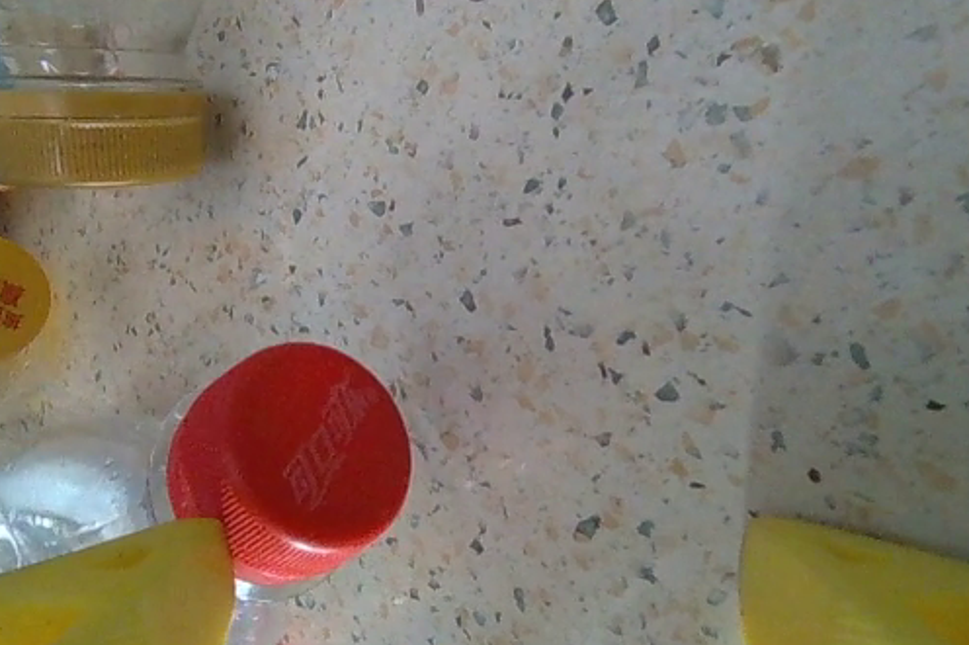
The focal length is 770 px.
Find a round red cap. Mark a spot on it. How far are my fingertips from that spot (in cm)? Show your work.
Where the fingertips would meet: pixel (485, 559), depth ≈ 9.3 cm
Round red cap: pixel (290, 452), depth ≈ 9.5 cm
Ahead = object depth - fingertip depth = 9.5 - 9.3 = 0.2 cm
Right of the fingertips ≈ -2.4 cm
Down from the fingertips ≈ -1.3 cm
Straight-line distance = √(ahead² + right² + down²) = √(0.2² + (-2.4)² + (-1.3)²) = 2.7 cm
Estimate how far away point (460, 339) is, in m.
0.120
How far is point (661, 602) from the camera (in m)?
0.101
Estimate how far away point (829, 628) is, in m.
0.072
